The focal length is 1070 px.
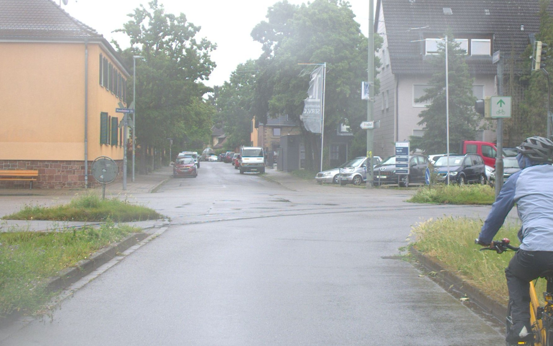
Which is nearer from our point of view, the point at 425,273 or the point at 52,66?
the point at 425,273

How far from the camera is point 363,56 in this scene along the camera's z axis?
64855 mm

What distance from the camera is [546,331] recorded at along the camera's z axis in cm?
598

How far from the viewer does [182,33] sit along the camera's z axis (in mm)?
72626

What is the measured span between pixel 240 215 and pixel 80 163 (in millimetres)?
22737

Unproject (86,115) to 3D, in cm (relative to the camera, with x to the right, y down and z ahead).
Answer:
(-855, -258, 4812)

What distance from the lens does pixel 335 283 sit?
13.2m

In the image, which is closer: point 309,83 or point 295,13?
point 309,83

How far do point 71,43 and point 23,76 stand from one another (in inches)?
102

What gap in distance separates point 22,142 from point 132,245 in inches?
1288

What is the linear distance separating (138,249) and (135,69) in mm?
47402

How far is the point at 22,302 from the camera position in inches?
340

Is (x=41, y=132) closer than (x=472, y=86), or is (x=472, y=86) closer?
(x=41, y=132)

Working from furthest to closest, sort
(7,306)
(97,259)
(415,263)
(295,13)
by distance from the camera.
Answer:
1. (295,13)
2. (415,263)
3. (97,259)
4. (7,306)

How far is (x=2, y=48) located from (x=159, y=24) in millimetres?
27466

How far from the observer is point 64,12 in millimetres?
49026

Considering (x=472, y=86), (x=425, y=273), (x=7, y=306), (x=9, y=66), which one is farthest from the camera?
(x=472, y=86)

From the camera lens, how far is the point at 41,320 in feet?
32.2

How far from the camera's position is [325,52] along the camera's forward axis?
64.2 meters

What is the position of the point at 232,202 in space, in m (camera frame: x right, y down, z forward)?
(-1.38, 0.93, 33.48)

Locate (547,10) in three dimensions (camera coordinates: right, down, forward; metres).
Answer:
(18.55, -11.06, 73.07)

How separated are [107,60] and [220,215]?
23.0 meters

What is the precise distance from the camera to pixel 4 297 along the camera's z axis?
8.63 meters
